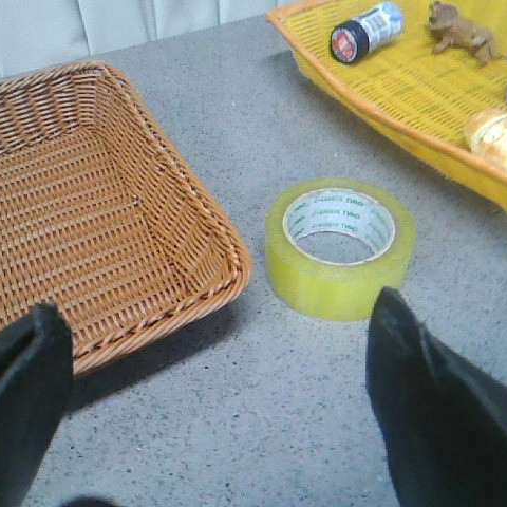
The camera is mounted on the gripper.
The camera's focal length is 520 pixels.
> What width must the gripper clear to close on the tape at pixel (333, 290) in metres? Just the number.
0.102
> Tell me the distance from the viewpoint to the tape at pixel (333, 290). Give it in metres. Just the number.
0.356
